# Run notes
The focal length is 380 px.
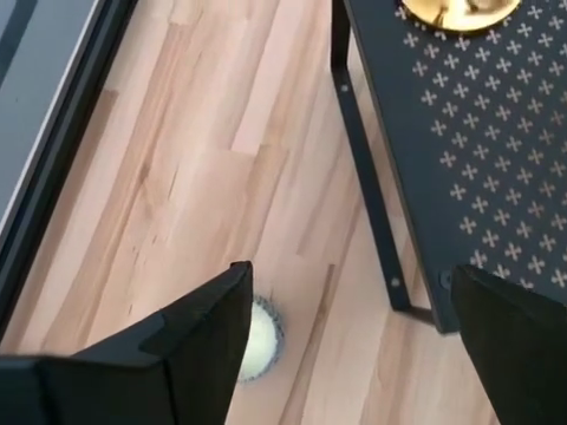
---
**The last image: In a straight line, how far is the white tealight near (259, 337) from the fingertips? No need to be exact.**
~179 mm

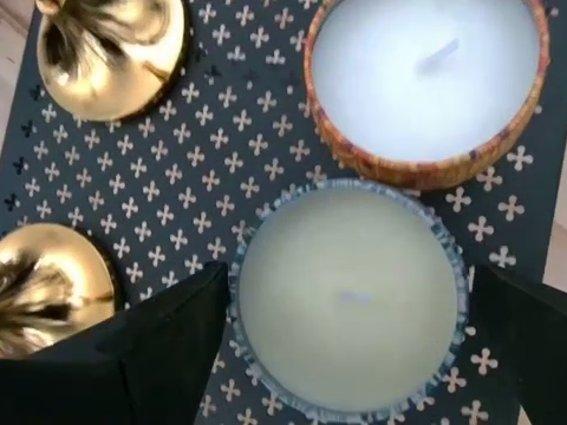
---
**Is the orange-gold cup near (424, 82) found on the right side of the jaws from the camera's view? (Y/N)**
Y

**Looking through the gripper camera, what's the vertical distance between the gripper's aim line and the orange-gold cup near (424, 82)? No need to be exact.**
54 mm up

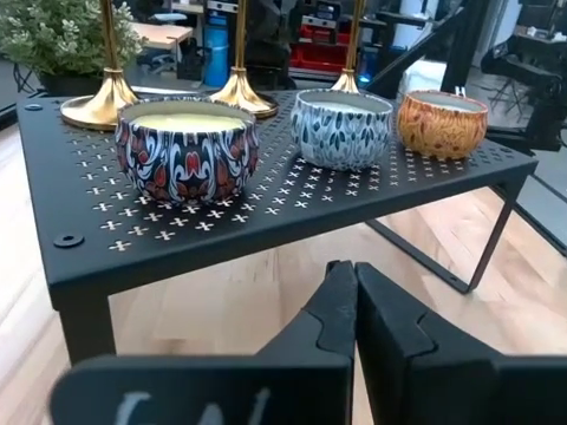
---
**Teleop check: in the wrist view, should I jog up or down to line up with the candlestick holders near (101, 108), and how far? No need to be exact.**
38 mm up

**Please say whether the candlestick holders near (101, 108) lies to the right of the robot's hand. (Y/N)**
N

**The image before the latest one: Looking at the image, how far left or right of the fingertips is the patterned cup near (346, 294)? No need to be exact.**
3 mm left

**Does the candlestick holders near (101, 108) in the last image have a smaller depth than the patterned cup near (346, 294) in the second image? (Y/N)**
N

